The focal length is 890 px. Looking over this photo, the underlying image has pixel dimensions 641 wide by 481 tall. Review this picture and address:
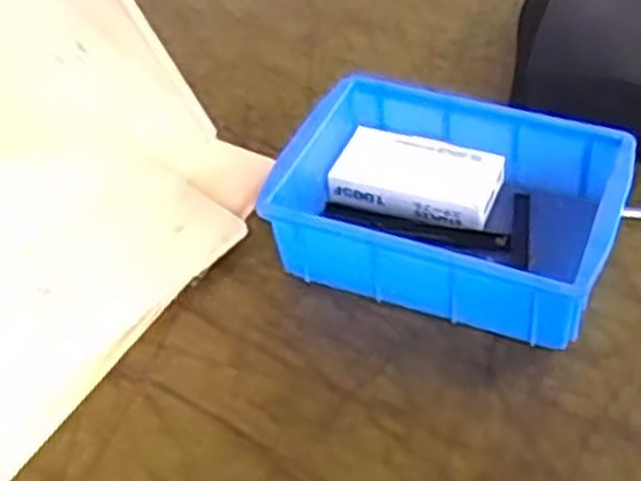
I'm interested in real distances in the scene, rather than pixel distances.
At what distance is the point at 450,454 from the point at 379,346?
0.265 ft

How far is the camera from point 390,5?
0.746 metres

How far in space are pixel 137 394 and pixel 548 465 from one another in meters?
0.227

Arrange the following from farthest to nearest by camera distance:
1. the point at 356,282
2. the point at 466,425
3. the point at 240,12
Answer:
the point at 240,12
the point at 356,282
the point at 466,425

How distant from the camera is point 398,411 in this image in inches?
19.00

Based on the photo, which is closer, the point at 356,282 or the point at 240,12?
the point at 356,282

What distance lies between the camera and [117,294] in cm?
55.6

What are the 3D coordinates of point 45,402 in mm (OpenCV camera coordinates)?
(-147, 88, 516)

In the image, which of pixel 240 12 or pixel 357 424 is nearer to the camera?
pixel 357 424

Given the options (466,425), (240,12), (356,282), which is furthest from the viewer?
(240,12)

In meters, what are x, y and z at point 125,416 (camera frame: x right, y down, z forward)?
(-0.102, 0.094, 0.504)

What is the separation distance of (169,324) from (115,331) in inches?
1.23

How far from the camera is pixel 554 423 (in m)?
0.470

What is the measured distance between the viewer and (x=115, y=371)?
1.726 ft

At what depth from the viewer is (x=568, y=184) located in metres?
0.556

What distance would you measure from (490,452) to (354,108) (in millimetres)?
250

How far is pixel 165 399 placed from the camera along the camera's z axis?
50.7cm

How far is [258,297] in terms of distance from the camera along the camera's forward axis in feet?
1.797

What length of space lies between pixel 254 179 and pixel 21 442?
0.710 ft

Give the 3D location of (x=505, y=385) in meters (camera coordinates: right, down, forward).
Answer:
(0.104, 0.081, 0.489)

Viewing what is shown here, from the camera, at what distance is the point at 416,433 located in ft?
1.549

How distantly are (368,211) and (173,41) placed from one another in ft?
0.827
